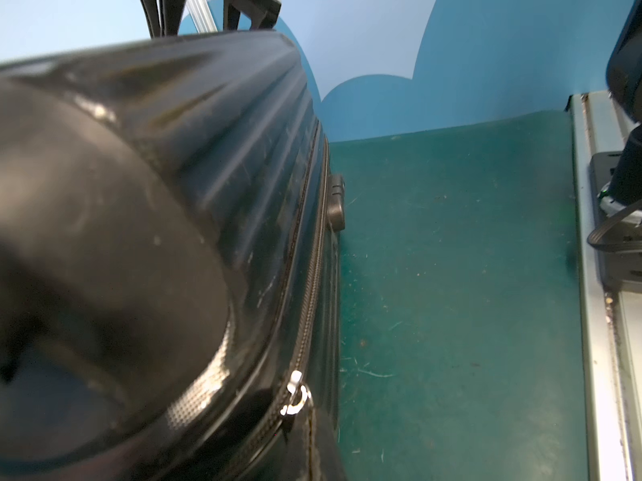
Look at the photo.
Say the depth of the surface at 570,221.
27.4 centimeters.
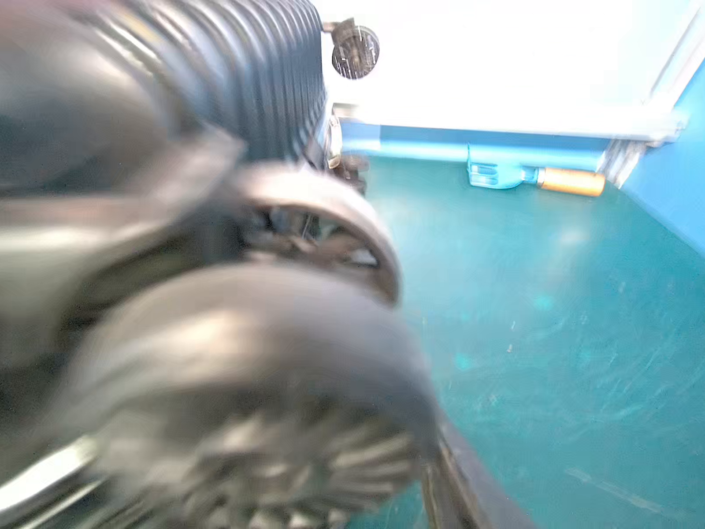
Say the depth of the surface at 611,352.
27.4 centimeters.
